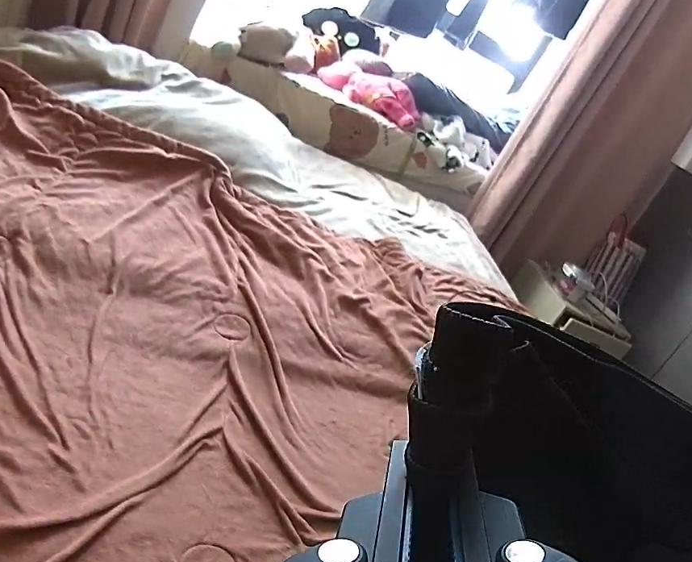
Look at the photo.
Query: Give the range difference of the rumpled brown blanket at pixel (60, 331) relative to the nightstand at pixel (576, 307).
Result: -1.11 m
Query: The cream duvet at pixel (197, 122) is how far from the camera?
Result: 1.06 m
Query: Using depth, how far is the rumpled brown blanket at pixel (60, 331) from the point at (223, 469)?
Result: 0.28 m
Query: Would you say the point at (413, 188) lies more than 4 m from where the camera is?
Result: no
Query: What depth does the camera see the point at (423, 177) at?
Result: 1.84 m
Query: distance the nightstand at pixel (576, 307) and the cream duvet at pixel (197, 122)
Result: 1.41 m
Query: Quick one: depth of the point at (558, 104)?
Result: 1.59 m
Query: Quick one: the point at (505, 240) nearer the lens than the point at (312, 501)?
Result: no
